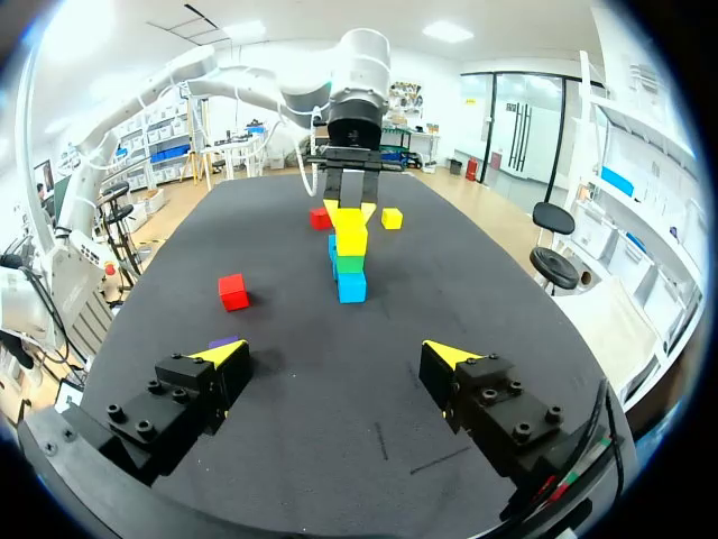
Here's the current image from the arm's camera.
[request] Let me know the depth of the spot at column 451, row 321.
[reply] 25.8 centimeters.
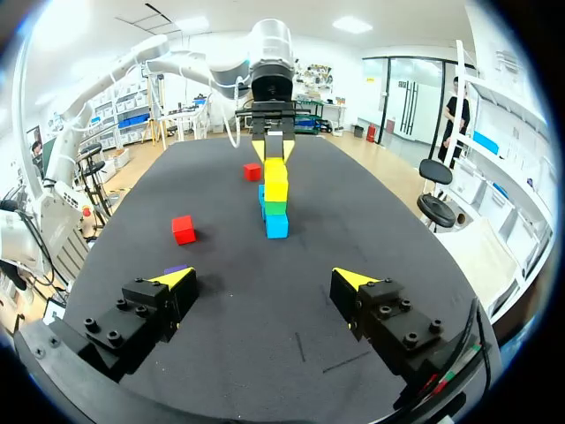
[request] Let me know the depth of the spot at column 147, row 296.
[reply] 5.6 centimeters.
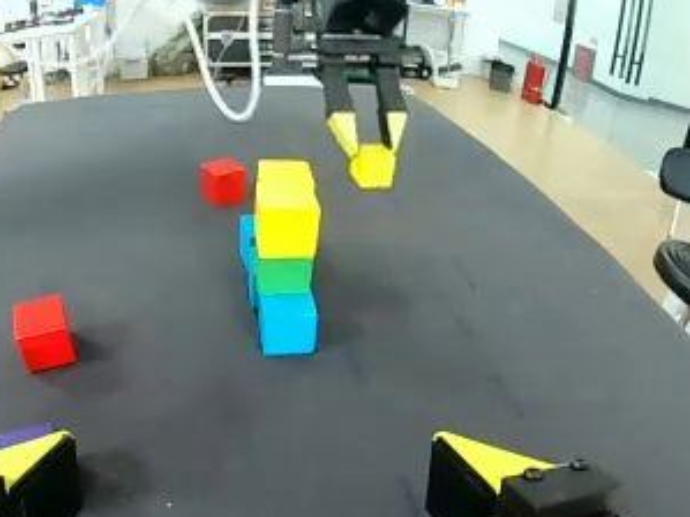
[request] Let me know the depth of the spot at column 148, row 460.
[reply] 20.6 centimeters.
